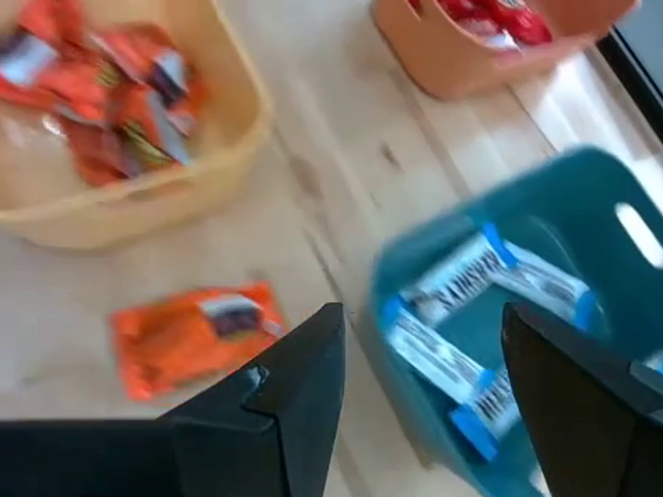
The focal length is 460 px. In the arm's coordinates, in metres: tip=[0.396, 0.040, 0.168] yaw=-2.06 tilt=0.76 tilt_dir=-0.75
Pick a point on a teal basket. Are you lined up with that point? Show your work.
Teal basket: at (553, 207)
Where the gripper would land if it went straight down: (339, 386)
Gap right in the picture ≈ 0.150 m
Gap up in the picture ≈ 0.129 m
Picture right, in the arm's axes = (cos(yaw), sin(yaw)) = (cos(-2.06), sin(-2.06)) = (-0.470, -0.883)
Picture up, in the arm's axes = (-sin(yaw), cos(yaw)) = (0.883, -0.470)
Move = gap right * picture right + gap up * picture up = 0.150 * (-0.470, -0.883) + 0.129 * (0.883, -0.470) = (0.043, -0.193) m
Target = tip + move = (0.396, 0.040) + (0.043, -0.193) = (0.439, -0.153) m
Length of the move = sqrt(0.043^2 + (-0.193)^2) = 0.198 m
Lined up (within 0.02 m)? 0.198 >= 0.02, so no
